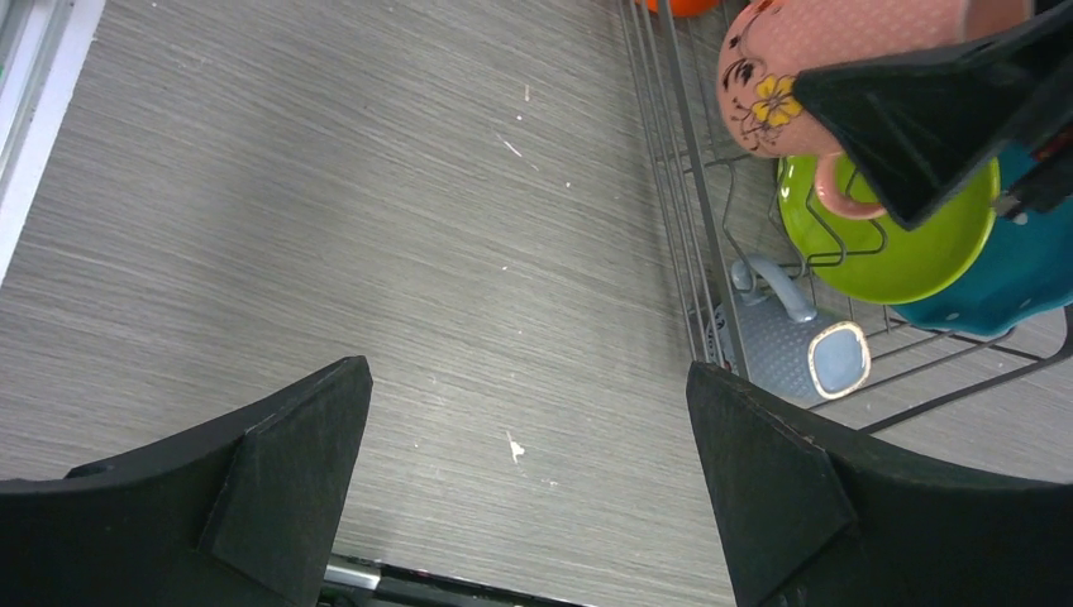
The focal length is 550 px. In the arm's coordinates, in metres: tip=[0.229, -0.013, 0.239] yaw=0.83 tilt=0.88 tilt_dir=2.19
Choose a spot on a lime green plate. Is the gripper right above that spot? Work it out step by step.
Lime green plate: at (896, 277)
Going straight down, the gripper lands at: (447, 324)
Error right in the picture ≈ 0.277 m
Error up in the picture ≈ 0.031 m
Picture right, in the arm's axes = (cos(yaw), sin(yaw)) = (cos(0.83), sin(0.83)) = (0.675, 0.738)
Picture up, in the arm's axes = (-sin(yaw), cos(yaw)) = (-0.738, 0.675)
Move = error right · picture right + error up · picture up = 0.277 · (0.675, 0.738) + 0.031 · (-0.738, 0.675) = (0.164, 0.225) m
Goal = tip + move = (0.229, -0.013) + (0.164, 0.225) = (0.393, 0.212) m
Length of the move = √(0.164² + 0.225²) = 0.278 m
Lined up (within 0.02 m)? 0.278 ≥ 0.02, so no
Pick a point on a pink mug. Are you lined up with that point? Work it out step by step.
Pink mug: at (791, 37)
Going straight down, the gripper lands at: (447, 324)
Error right in the picture ≈ 0.136 m
Error up in the picture ≈ 0.135 m
Picture right, in the arm's axes = (cos(yaw), sin(yaw)) = (cos(0.83), sin(0.83)) = (0.675, 0.738)
Picture up, in the arm's axes = (-sin(yaw), cos(yaw)) = (-0.738, 0.675)
Move = error right · picture right + error up · picture up = 0.136 · (0.675, 0.738) + 0.135 · (-0.738, 0.675) = (-0.008, 0.191) m
Goal = tip + move = (0.229, -0.013) + (-0.008, 0.191) = (0.221, 0.178) m
Length of the move = √((-0.008)² + 0.191²) = 0.191 m
Lined up (within 0.02 m)? 0.191 ≥ 0.02, so no
